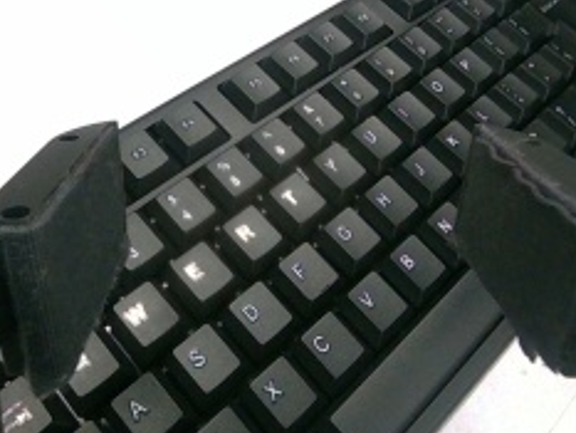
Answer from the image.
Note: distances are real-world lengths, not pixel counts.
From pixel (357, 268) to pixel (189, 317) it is five centimetres.
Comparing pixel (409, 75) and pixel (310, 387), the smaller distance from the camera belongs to pixel (310, 387).
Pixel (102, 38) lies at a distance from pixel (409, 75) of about twelve centimetres.
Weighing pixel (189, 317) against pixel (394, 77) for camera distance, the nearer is pixel (189, 317).
